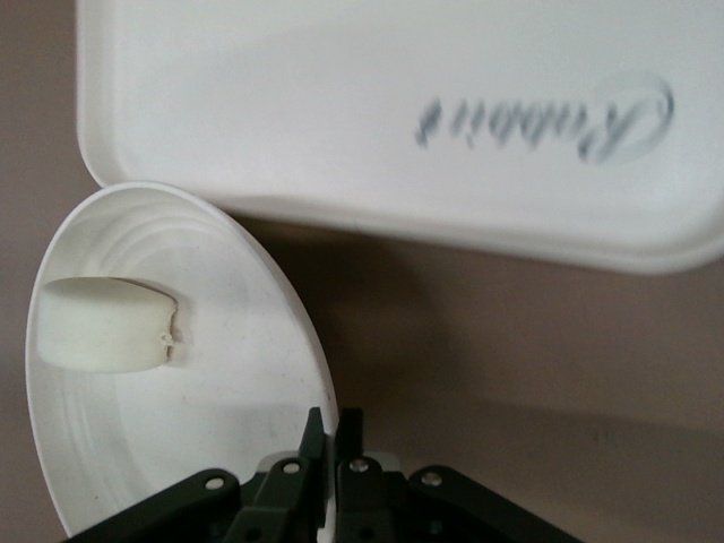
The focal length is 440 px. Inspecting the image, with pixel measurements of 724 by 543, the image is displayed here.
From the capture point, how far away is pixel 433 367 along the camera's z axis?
188mm

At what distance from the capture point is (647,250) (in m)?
0.15

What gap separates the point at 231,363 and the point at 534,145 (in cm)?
15.1

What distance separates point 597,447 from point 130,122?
10.80 inches

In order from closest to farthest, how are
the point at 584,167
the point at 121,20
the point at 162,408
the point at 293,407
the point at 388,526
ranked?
the point at 388,526
the point at 584,167
the point at 293,407
the point at 162,408
the point at 121,20

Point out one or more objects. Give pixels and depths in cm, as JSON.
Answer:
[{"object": "bun", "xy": [109, 325], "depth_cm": 17.9}, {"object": "plate", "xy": [214, 396], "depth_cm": 19.6}, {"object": "tray", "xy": [338, 125], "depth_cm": 19.0}]

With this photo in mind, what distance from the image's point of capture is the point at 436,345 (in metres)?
0.19

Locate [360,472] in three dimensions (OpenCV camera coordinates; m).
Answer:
(-0.001, 0.052, 0.115)

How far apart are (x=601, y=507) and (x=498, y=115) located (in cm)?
15.6

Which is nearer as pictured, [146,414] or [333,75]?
[333,75]

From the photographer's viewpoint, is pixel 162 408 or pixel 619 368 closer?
pixel 619 368

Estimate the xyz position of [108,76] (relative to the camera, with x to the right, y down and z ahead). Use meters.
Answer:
(-0.143, -0.110, 0.242)

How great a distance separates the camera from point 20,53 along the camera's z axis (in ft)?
0.88

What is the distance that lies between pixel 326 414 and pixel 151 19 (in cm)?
22.0

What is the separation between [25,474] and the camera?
1.011ft

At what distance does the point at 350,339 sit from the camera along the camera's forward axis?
201 millimetres

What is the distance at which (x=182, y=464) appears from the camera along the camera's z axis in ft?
0.68

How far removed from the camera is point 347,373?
0.20 m
